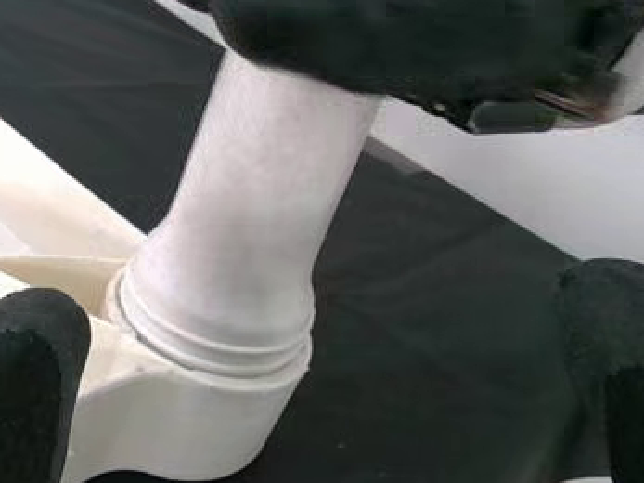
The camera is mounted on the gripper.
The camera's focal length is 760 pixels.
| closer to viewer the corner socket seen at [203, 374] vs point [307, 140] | point [307, 140] |
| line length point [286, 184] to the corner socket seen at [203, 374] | 2.2 in |
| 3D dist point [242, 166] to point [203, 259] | 1.1 in |
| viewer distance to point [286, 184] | 6.9 in |
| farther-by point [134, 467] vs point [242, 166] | 1.4 in |
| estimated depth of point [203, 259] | 7.4 in |
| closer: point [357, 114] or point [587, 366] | point [587, 366] |
